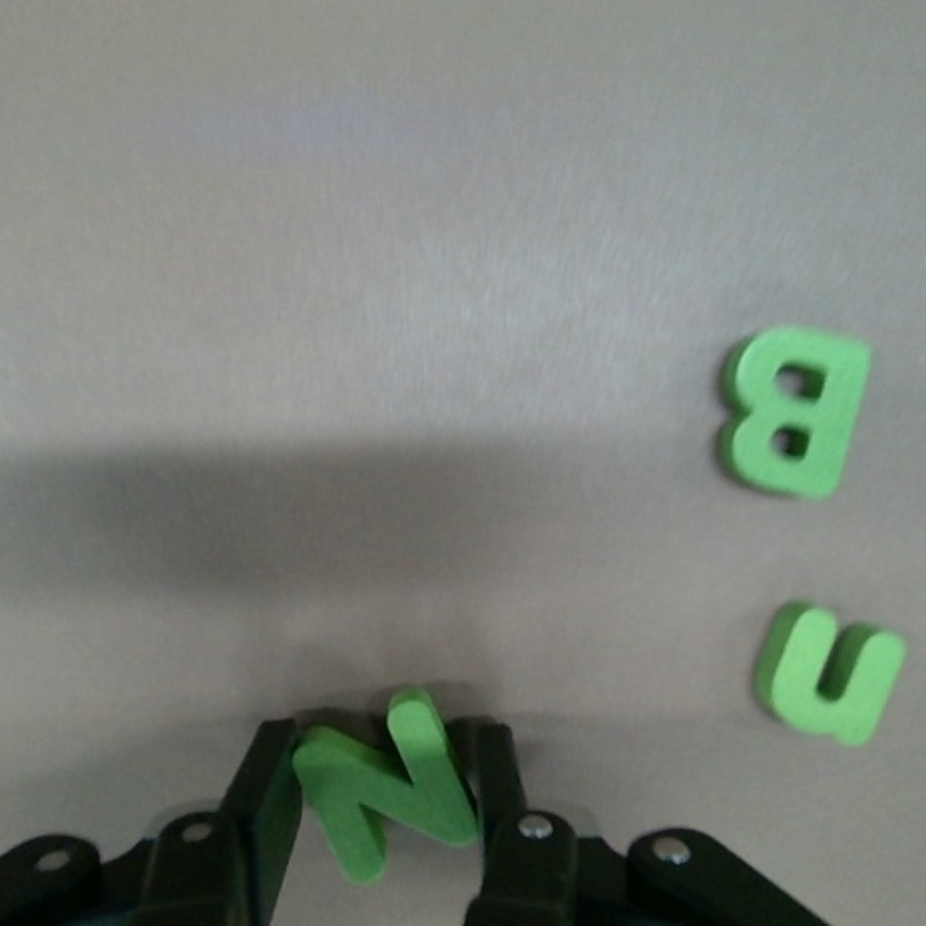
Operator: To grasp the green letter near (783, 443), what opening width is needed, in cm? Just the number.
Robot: 2.6
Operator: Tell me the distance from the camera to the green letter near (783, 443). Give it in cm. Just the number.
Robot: 16.2
